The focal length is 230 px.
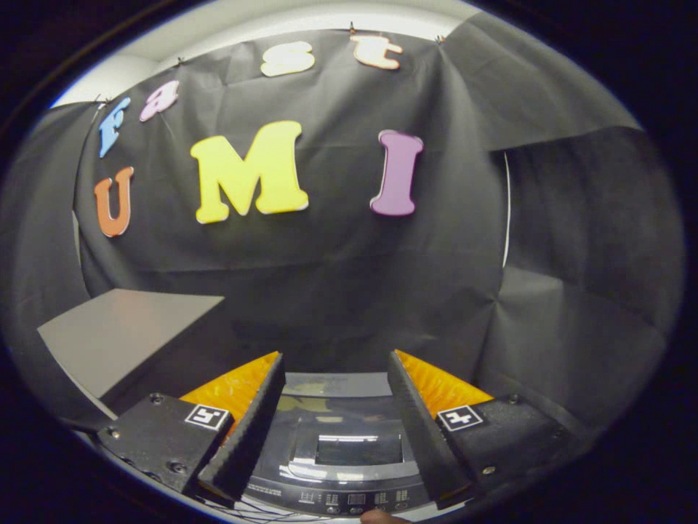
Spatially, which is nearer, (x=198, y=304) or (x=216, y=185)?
(x=198, y=304)

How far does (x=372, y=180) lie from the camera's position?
61.0cm

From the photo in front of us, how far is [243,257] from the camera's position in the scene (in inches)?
26.03

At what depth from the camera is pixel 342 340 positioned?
749 millimetres

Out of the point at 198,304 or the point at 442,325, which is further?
the point at 442,325

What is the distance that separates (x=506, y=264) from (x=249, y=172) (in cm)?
82.3

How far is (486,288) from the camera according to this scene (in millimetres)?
622

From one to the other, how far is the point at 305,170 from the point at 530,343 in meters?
0.832

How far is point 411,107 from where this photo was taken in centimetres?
52.8

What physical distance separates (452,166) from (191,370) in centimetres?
80.1

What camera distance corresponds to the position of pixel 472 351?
64.6 centimetres

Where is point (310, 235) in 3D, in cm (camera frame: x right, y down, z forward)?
(-10.7, -8.6, 65.2)

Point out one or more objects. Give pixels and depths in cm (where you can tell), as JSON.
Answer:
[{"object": "grey table", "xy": [121, 339]}, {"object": "washer", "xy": [347, 455]}, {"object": "black cloth wall", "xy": [336, 276], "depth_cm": 69.0}, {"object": "control panel", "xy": [353, 499]}]

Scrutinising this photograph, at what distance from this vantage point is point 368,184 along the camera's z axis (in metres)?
0.613

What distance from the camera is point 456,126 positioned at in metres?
0.529

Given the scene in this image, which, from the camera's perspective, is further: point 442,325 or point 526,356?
point 442,325

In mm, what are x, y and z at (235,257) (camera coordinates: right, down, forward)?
(-348, -15, 660)

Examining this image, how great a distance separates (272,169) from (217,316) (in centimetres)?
47.0
